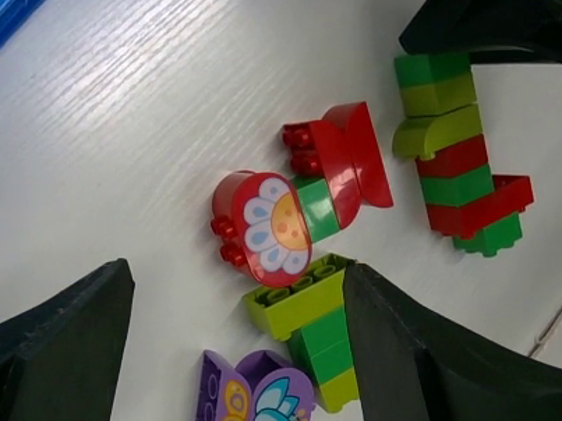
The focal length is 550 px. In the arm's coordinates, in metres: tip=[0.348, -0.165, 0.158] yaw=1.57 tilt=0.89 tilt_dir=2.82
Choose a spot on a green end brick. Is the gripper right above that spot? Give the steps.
Green end brick: at (417, 70)
Spot straight below the gripper: (143, 231)
Offset right in the image ≈ 0.164 m
Offset up in the image ≈ 0.093 m
Image right, in the arm's axes = (cos(yaw), sin(yaw)) = (cos(1.57), sin(1.57)) = (0.001, 1.000)
Image up, in the arm's axes = (-sin(yaw), cos(yaw)) = (-1.000, 0.001)
Move = offset right * image right + offset up * image up = 0.164 * (0.001, 1.000) + 0.093 * (-1.000, 0.001) = (-0.093, 0.164) m
New position = tip + move = (0.348, -0.165) + (-0.093, 0.164) = (0.255, -0.001) m
Length of the move = sqrt((-0.093)^2 + 0.164^2) = 0.189 m
Lined up (within 0.02 m)? 0.189 >= 0.02, so no
